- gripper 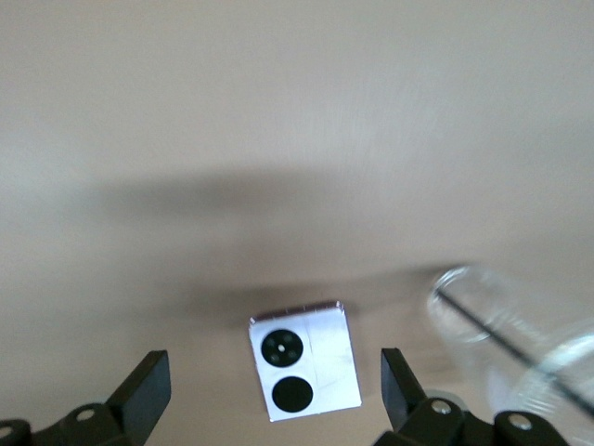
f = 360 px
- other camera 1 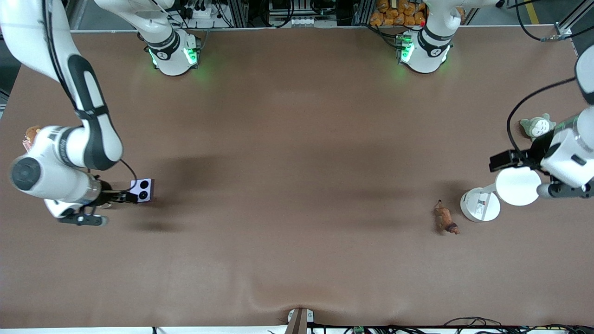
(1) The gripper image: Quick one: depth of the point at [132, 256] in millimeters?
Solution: 273
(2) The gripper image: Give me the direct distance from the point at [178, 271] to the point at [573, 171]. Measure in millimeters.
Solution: 304
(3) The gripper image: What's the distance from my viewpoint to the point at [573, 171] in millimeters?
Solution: 261
